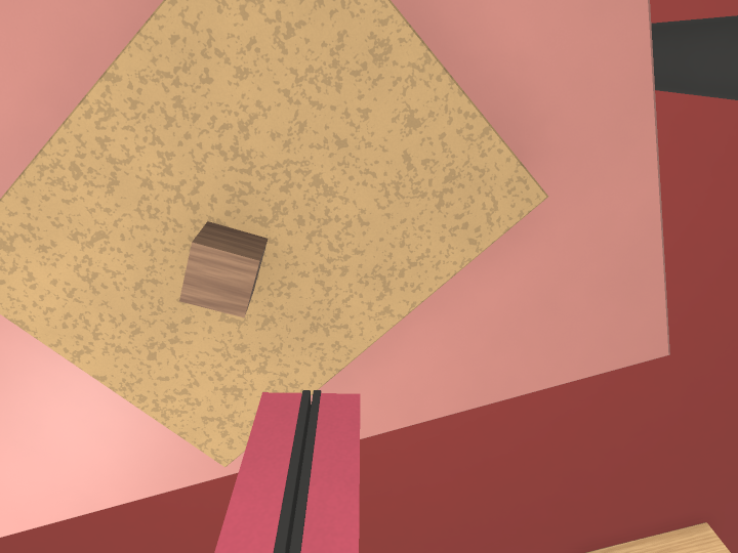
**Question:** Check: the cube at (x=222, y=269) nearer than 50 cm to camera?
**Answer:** yes

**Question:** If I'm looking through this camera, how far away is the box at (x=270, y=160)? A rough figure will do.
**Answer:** 20 cm

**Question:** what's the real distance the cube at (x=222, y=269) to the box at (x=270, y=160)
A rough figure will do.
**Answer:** 5 cm

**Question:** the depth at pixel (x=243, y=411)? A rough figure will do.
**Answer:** 25 cm

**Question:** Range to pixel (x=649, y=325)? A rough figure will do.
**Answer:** 29 cm

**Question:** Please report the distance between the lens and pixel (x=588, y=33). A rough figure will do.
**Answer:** 22 cm

